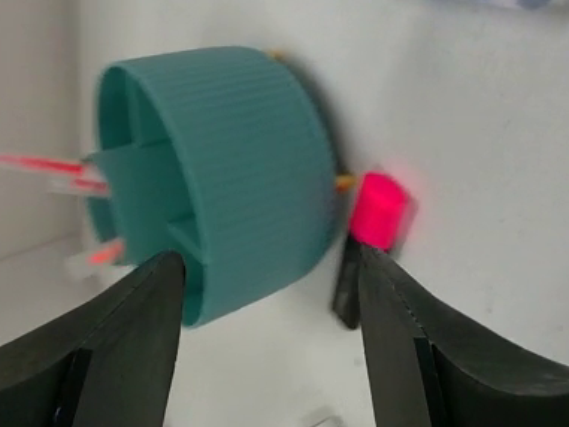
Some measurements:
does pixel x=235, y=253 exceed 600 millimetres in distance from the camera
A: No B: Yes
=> A
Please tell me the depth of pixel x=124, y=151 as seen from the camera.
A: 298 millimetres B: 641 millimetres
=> A
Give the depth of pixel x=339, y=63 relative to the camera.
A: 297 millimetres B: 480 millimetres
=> A
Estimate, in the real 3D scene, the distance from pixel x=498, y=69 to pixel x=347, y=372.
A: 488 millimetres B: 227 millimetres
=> B
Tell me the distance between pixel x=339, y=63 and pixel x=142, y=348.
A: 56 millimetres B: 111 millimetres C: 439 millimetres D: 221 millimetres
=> D
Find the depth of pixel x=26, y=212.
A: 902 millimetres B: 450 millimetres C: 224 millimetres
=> A
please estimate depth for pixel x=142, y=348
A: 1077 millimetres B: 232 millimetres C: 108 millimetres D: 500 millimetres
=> C
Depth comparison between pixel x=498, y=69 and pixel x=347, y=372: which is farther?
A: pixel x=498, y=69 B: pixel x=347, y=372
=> B
